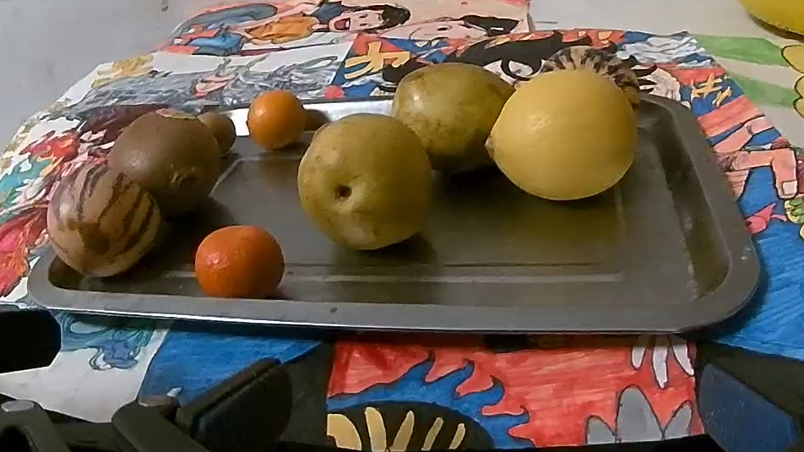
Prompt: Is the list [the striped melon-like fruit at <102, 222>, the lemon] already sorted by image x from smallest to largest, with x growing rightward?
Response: yes

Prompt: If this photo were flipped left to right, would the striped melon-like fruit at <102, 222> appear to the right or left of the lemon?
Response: right

